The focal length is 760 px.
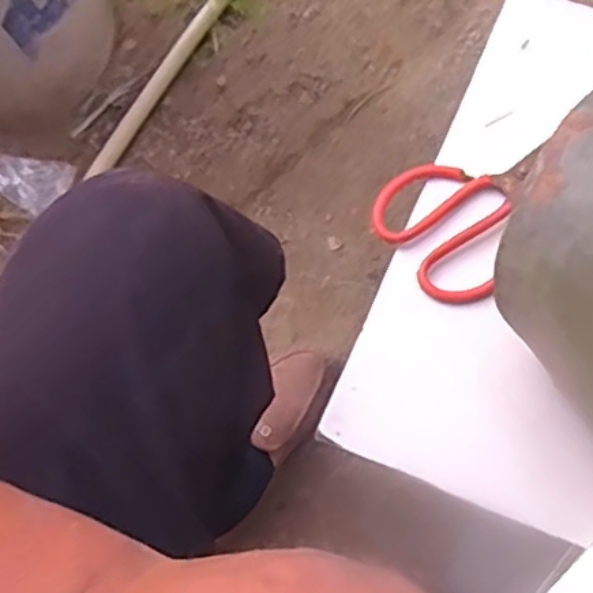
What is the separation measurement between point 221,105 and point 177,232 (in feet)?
1.977

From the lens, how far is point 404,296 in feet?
1.607

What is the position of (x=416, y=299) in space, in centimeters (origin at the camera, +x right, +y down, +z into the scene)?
(8.0, 0.3, 48.9)

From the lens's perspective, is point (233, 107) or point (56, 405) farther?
point (233, 107)

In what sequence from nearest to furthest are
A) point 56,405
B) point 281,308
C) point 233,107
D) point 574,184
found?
1. point 574,184
2. point 56,405
3. point 281,308
4. point 233,107

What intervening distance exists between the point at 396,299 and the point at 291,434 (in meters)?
0.345

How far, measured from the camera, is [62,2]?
93.1 cm

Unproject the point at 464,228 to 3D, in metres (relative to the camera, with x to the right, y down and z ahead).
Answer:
(0.113, -0.044, 0.496)

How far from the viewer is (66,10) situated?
941 mm

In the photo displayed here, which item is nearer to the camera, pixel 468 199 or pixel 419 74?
pixel 468 199

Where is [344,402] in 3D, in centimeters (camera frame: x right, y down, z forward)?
(3.2, 6.8, 47.5)

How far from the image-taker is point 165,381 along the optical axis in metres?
0.414

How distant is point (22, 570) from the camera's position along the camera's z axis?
0.800 feet

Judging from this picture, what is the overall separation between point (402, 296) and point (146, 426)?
0.596ft

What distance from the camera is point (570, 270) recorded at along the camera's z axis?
0.330m

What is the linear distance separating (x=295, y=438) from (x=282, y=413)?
0.096 feet

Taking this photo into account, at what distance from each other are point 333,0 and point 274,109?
0.170 meters

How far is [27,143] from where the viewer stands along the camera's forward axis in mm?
1014

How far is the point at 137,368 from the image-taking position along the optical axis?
16.10 inches

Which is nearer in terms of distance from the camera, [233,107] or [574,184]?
[574,184]

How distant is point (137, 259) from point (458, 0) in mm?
748

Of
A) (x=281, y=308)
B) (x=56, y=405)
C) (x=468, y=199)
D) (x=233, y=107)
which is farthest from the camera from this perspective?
(x=233, y=107)

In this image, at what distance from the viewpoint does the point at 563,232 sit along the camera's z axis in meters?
0.335
